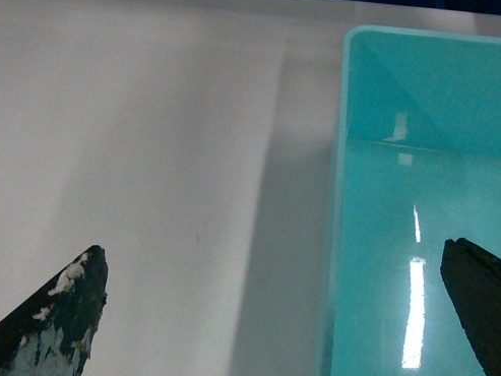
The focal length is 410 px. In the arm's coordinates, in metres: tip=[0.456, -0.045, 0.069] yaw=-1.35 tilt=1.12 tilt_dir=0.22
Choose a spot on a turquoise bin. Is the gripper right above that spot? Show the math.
Turquoise bin: at (437, 217)
Where the gripper would land: (266, 358)
Gap right in the image: about 0.118 m
Gap up in the image: about 0.081 m
Image right, in the arm's axes = (cos(yaw), sin(yaw)) = (cos(-1.35), sin(-1.35)) = (0.219, -0.976)
Image up, in the arm's axes = (-sin(yaw), cos(yaw)) = (0.976, 0.219)
Move = gap right * image right + gap up * image up = 0.118 * (0.219, -0.976) + 0.081 * (0.976, 0.219) = (0.105, -0.097) m
Target = tip + move = (0.456, -0.045) + (0.105, -0.097) = (0.561, -0.142) m
Length of the move = sqrt(0.105^2 + (-0.097)^2) = 0.143 m
Lined up (within 0.02 m)? 0.143 >= 0.02, so no
